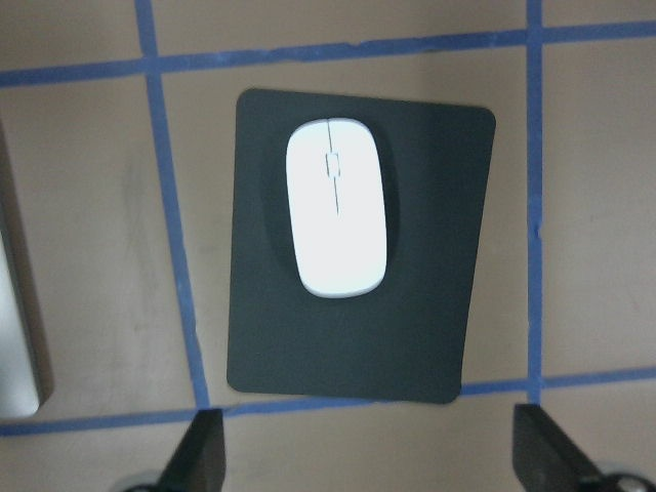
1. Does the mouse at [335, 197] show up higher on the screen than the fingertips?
yes
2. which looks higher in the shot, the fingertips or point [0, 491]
the fingertips
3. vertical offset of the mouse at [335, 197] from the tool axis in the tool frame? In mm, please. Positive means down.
-76
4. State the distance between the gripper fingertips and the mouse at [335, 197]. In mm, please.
182
